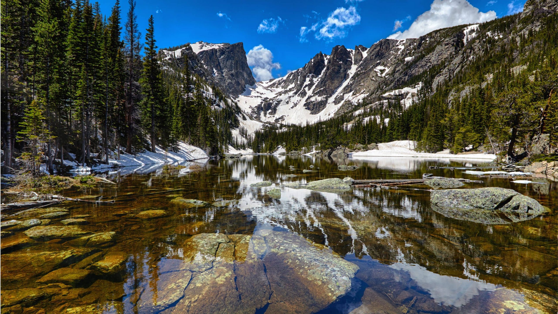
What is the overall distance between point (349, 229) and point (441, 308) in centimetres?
402

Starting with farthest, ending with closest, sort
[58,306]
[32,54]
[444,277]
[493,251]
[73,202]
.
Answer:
[32,54], [73,202], [493,251], [444,277], [58,306]

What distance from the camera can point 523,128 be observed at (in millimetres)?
28219

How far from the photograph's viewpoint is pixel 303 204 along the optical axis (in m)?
11.2

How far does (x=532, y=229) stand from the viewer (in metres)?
7.11

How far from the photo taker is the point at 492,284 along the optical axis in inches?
166

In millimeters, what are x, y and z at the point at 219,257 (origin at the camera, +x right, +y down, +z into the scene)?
(-1605, 2712, 5422)

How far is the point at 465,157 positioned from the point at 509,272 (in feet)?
230

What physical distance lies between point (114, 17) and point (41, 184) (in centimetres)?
3700

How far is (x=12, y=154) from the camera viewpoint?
17844 millimetres

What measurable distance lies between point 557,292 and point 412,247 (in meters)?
2.55

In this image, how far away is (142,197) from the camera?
1202 centimetres

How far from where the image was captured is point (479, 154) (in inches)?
2180

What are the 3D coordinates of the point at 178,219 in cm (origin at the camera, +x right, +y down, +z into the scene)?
(-425, 263, 848)

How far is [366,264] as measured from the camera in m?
5.20

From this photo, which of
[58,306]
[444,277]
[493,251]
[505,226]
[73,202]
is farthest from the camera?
[73,202]

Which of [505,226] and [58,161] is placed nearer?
[505,226]

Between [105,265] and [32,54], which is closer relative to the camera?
[105,265]

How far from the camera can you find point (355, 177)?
22.3 m

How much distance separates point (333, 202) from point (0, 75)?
25.6m

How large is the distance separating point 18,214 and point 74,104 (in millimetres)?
23665

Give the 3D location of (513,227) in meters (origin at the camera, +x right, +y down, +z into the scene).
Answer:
(8.58, 2.57, 7.34)
